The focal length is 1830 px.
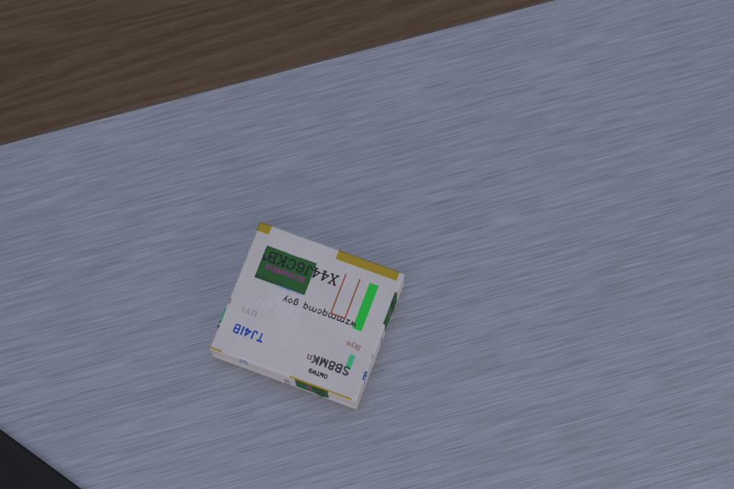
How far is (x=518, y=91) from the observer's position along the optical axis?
1053mm

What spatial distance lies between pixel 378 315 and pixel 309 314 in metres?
0.038

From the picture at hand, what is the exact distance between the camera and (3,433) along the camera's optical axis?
3.275 feet

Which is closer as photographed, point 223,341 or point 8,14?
point 223,341

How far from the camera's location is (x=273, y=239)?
100.3 centimetres

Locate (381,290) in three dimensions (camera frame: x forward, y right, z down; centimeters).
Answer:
(99.6, 0.8, 2.5)

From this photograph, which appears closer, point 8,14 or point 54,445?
point 54,445

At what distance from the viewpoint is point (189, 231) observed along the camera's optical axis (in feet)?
3.392

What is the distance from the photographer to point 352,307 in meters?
0.994

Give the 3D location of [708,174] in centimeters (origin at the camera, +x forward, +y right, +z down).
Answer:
(104.1, 19.4, -4.0)

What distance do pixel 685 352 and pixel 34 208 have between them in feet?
1.230

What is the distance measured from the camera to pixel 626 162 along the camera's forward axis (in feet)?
3.421

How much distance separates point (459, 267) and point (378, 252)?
4.6 cm

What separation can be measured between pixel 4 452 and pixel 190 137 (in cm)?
20.6

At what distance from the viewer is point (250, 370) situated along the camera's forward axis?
39.85 inches

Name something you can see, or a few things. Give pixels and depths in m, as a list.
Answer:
- box (307, 315): 0.993 m

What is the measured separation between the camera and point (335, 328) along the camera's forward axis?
3.250 ft
